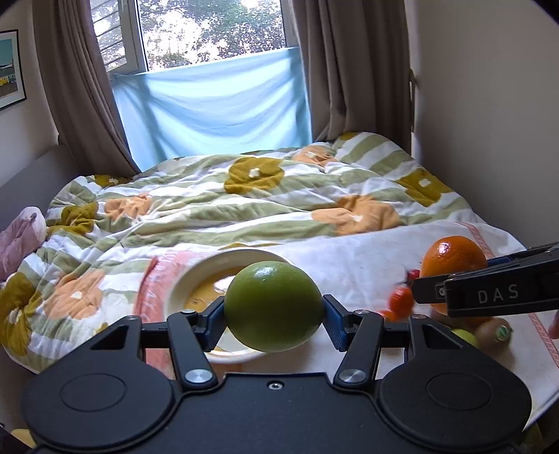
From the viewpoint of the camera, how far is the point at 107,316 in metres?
0.61

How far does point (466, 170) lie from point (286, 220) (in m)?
0.89

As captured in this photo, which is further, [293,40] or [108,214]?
[293,40]

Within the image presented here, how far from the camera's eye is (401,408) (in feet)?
0.15

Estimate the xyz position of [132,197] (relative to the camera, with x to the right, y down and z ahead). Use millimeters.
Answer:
(-662, -209, 1065)

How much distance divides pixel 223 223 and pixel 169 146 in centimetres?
94.8

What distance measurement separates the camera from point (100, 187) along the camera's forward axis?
45.91 inches

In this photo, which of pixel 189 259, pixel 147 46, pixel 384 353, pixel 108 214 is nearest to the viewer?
pixel 384 353

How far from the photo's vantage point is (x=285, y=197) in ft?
3.02

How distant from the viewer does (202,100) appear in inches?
52.77

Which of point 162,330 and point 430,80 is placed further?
point 430,80

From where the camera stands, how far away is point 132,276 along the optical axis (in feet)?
2.42

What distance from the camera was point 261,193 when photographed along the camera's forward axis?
958 mm

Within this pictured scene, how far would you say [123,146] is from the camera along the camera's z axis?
1312 millimetres

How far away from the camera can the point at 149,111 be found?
1.33m

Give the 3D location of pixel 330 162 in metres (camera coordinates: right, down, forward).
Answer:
(0.251, -0.366, 1.137)

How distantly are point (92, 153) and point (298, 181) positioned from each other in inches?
50.79

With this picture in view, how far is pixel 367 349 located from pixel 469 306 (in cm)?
6.3

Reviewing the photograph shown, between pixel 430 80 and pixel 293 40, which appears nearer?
pixel 430 80

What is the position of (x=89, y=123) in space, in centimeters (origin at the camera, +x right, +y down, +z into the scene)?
(-109.6, -70.0, 112.5)

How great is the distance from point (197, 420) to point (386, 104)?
1.58 meters

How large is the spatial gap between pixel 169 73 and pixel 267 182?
3.267 feet

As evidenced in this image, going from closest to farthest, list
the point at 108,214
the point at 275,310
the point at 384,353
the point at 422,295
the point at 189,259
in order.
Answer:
the point at 275,310 → the point at 422,295 → the point at 384,353 → the point at 189,259 → the point at 108,214
